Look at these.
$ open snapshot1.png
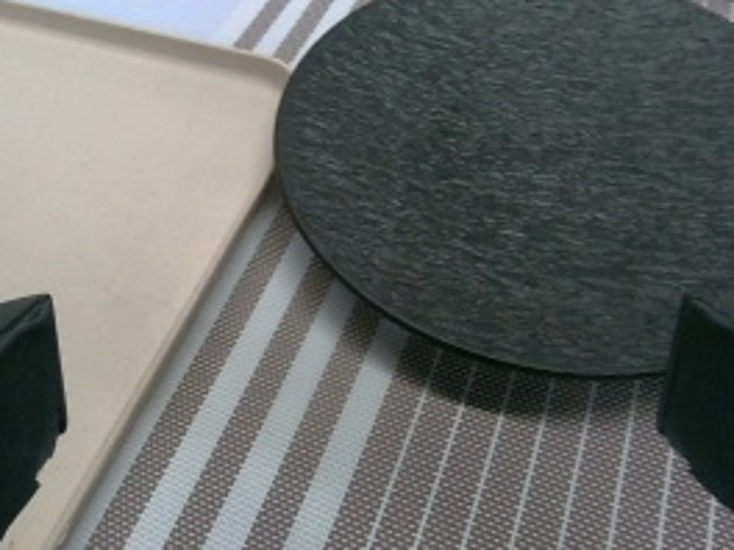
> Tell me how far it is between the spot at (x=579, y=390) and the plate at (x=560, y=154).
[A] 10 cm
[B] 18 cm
A
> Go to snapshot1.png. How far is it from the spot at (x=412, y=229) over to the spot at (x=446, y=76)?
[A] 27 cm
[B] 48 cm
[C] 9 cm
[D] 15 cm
C
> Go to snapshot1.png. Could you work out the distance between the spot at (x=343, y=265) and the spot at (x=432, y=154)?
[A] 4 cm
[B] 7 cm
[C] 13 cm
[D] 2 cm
B
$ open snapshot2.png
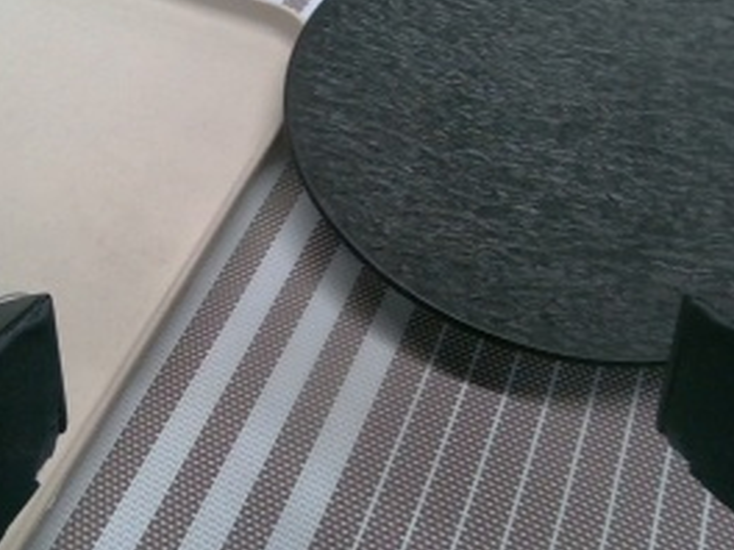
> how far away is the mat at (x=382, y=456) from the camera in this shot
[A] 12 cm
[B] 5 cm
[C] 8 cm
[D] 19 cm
D
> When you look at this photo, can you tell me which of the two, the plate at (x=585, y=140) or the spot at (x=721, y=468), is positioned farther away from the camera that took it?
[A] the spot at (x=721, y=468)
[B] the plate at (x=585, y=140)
B
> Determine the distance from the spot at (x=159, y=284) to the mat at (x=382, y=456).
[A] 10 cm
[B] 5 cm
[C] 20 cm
A
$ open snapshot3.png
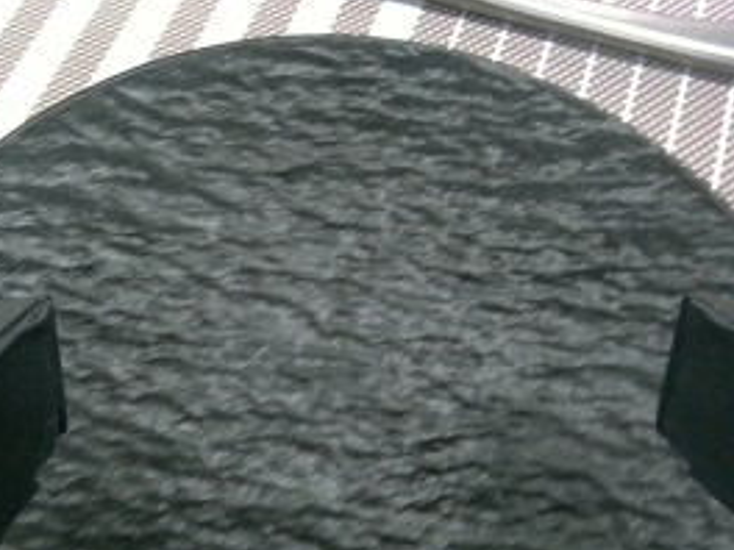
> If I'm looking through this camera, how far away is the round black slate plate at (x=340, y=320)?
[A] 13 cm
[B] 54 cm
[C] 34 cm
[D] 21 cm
A
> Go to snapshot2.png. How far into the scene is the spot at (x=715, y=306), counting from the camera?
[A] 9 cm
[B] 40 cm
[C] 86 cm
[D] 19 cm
A
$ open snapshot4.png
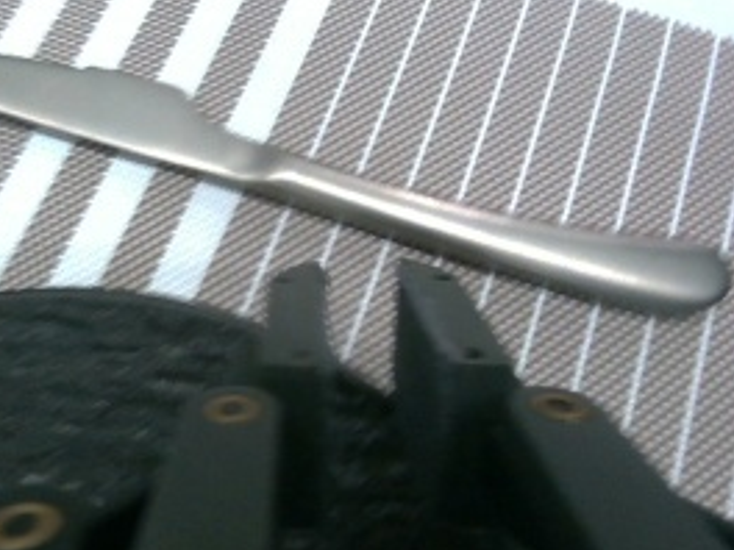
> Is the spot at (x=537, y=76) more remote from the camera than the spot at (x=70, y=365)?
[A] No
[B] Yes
B
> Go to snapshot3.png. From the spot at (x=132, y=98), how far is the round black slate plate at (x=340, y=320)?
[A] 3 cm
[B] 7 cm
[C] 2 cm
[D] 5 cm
B
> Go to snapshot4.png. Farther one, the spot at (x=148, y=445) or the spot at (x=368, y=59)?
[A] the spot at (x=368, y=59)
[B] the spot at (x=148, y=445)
A
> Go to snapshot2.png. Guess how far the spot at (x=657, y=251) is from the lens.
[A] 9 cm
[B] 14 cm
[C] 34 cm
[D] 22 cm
D
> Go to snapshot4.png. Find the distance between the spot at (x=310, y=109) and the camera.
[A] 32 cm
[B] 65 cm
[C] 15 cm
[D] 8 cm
C
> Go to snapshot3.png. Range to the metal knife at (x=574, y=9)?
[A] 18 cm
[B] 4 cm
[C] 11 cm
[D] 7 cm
A
